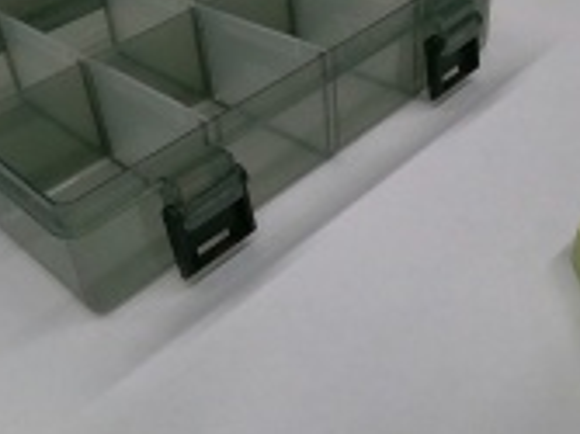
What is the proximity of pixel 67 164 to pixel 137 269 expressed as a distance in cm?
6.9

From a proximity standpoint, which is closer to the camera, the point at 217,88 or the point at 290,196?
the point at 290,196

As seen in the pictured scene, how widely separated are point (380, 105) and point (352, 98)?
1.9cm

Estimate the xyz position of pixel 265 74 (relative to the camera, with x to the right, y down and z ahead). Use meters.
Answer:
(-0.009, -0.049, 0.255)

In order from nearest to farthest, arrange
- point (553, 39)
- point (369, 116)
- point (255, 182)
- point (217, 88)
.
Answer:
1. point (255, 182)
2. point (369, 116)
3. point (217, 88)
4. point (553, 39)

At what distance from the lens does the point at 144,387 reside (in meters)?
0.19

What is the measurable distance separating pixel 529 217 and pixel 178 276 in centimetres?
10.4

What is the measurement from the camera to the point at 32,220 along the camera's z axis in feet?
0.67

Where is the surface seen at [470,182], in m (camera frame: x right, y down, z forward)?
(0.056, -0.011, 0.239)

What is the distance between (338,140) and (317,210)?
0.100ft

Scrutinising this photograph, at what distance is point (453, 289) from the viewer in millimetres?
205

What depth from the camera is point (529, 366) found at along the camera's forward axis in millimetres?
184

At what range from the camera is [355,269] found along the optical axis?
213 millimetres

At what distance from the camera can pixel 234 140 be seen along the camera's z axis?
21.3 centimetres

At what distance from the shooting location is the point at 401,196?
23.7 cm

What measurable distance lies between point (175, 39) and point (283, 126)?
66mm

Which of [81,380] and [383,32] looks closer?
[81,380]

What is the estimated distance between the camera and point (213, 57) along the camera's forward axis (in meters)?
0.27

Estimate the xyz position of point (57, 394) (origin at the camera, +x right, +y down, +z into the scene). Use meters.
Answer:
(-0.057, 0.043, 0.187)

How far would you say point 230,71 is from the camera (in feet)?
0.88

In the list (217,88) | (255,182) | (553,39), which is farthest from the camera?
(553,39)

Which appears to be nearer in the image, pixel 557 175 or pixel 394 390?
pixel 394 390

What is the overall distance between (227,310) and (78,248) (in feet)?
0.14
